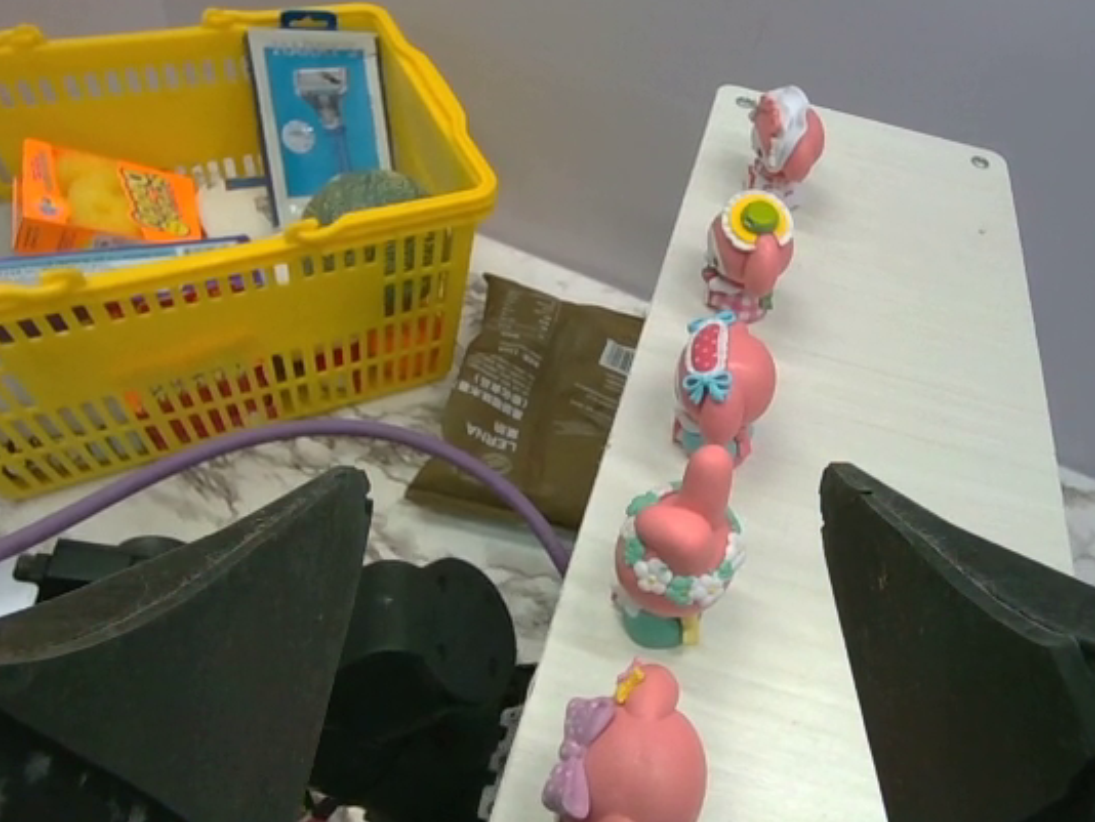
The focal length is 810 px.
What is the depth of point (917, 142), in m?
0.53
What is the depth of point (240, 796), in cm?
9.8
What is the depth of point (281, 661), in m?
0.11
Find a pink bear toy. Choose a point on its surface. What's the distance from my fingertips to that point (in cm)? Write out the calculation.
Where the fingertips would meet: at (589, 482), depth ≈ 14.9 cm
Pink bear toy: at (628, 782), depth ≈ 20.0 cm
Forward = object depth − fingertip depth = 20.0 − 14.9 = 5.1 cm
Right of the fingertips ≈ 0.7 cm
Down from the fingertips ≈ 8.2 cm
Straight-line distance = √(forward² + right² + down²) = √(5.1² + 0.7² + 8.2²) = 9.7 cm
